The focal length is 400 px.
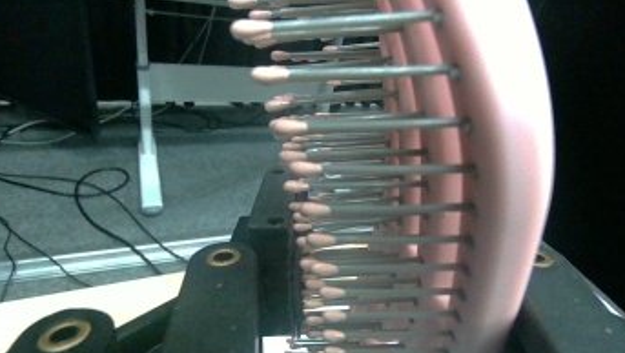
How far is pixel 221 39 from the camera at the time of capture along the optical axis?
157.2cm

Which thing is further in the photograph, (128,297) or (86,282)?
(86,282)

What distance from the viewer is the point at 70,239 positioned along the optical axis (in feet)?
3.958

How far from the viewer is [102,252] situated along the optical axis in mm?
1193

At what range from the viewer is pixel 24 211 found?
1.259 m

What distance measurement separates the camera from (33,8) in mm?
1272

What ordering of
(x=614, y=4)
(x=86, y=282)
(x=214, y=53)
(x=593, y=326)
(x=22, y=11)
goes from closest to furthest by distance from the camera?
(x=593, y=326)
(x=86, y=282)
(x=614, y=4)
(x=22, y=11)
(x=214, y=53)

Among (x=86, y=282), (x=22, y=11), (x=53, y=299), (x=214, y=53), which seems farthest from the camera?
(x=214, y=53)

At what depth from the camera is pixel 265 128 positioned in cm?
201.4

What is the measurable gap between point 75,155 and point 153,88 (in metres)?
0.408

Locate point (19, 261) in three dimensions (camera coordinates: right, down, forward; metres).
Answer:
(-0.824, 0.238, 1.112)

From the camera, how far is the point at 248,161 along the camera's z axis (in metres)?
1.739

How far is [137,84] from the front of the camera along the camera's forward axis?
144.8 cm

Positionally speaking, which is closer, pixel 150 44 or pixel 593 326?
pixel 593 326

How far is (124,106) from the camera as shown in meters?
1.772

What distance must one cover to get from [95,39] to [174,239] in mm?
768

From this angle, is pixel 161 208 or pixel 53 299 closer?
pixel 53 299

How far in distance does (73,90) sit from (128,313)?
4.237 feet

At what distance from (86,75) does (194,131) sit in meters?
0.571

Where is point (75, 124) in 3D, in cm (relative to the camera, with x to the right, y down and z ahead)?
(-87.6, -19.2, 147.2)

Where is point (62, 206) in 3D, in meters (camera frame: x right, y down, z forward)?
(-0.825, 0.100, 1.312)

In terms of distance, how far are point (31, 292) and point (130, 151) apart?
71.3 centimetres

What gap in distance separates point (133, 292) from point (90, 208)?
3.596 ft
